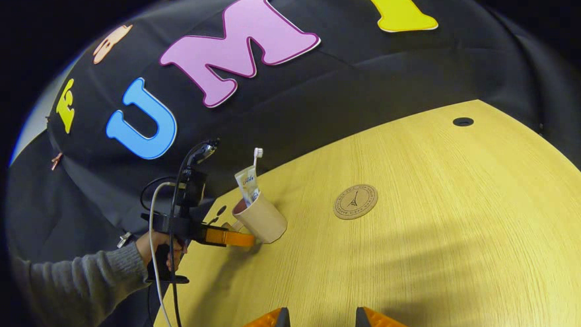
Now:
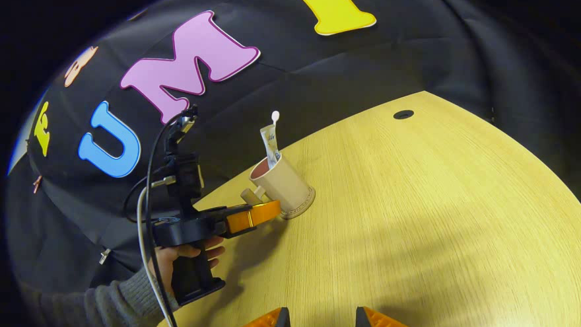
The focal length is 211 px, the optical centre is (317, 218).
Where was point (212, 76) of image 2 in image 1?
[266, 59]
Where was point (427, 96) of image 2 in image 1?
[482, 105]
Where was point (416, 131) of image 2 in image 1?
[477, 140]
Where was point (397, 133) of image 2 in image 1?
[459, 139]
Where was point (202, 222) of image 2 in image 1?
moved
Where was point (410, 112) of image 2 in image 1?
[470, 120]
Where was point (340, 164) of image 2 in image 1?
[403, 164]
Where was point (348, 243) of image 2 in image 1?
[422, 250]
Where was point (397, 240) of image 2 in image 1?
[471, 250]
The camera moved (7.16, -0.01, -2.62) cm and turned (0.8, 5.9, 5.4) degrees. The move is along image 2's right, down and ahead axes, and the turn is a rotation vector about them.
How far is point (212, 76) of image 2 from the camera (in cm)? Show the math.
In image 1: (266, 59)
Lens distortion: too large to triangulate
Depth by eye: about 38.3 cm
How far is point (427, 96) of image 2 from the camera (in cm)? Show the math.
In image 1: (482, 105)
Lens distortion: too large to triangulate
Depth by eye: about 44.8 cm
